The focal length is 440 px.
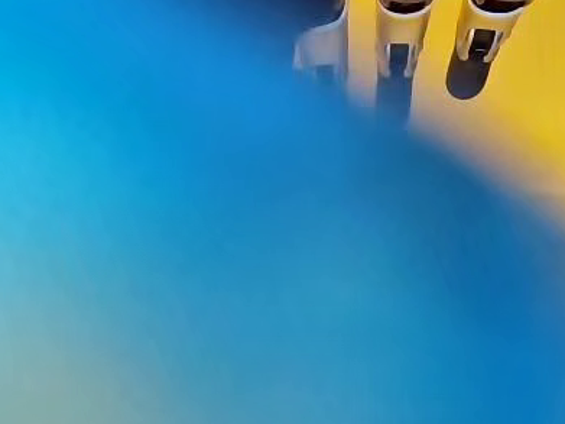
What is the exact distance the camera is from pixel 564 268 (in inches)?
4.72

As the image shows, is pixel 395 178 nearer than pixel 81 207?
No

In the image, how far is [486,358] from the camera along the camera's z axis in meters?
0.084

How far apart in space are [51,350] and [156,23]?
4.6cm

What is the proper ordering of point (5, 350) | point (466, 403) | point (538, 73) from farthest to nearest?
1. point (538, 73)
2. point (466, 403)
3. point (5, 350)

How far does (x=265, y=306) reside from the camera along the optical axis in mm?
64

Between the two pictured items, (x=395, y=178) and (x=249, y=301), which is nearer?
(x=249, y=301)

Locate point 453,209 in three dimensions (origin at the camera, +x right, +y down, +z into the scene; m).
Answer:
(0.038, -0.001, 0.094)

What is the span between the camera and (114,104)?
62mm

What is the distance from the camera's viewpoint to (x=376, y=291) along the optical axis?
72 mm

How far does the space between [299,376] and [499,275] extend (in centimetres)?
5.7

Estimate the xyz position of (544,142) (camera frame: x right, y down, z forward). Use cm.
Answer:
(11.7, -3.1, 18.4)

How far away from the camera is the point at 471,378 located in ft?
0.259

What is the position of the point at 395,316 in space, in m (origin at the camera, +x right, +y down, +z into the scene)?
(0.019, 0.017, 0.072)

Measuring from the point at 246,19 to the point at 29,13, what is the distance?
0.100ft

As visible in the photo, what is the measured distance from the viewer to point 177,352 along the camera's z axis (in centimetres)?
6.1

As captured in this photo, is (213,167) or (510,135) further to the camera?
(510,135)

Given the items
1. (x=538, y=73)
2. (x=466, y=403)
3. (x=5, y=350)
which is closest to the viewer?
(x=5, y=350)

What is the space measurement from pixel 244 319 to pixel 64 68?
4.2 centimetres

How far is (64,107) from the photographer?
0.061 meters

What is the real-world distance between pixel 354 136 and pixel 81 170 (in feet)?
0.152

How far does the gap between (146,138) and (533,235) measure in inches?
4.17

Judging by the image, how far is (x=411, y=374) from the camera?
0.071 meters
